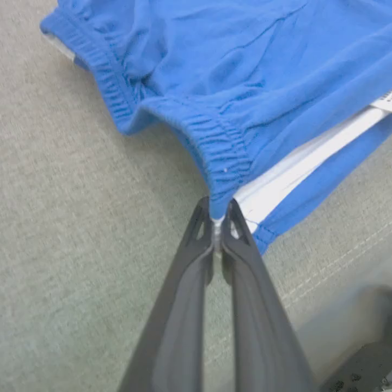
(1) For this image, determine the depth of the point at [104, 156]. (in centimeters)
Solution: roughly 16.3 cm
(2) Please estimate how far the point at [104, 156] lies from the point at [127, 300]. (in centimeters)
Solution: roughly 8.4 cm
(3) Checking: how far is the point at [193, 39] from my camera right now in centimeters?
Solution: roughly 18.0 cm
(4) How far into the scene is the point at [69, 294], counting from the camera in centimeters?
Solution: roughly 14.4 cm
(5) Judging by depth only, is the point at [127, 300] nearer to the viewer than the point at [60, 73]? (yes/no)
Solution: yes
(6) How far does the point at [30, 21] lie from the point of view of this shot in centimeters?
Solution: roughly 19.0 cm
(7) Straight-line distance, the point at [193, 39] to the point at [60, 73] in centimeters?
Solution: roughly 9.3 cm
